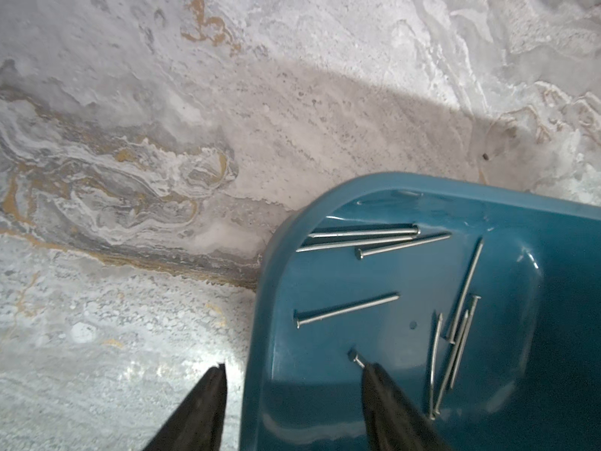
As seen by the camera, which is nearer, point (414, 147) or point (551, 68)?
point (414, 147)

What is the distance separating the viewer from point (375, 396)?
8.0cm

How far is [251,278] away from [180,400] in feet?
0.24

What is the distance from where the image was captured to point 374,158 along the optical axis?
0.507 feet

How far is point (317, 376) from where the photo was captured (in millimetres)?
157

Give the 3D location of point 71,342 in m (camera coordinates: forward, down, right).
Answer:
(0.119, 0.053, -0.112)

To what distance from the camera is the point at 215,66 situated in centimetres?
12.4

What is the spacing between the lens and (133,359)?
0.13 meters

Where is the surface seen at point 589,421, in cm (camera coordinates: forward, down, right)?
(16.8, 12.0, 19.0)

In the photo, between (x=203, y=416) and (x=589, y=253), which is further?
(x=589, y=253)

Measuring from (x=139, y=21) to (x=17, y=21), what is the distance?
0.148 feet

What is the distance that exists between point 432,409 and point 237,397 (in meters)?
0.14

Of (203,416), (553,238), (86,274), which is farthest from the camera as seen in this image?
(553,238)

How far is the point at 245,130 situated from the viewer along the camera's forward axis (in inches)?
5.18

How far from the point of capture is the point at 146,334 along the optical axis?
129mm

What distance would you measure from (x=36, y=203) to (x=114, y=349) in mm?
74

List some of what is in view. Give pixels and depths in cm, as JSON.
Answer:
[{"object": "marble desktop", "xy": [96, 156], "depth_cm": 11.4}]

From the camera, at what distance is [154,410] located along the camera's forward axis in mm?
134
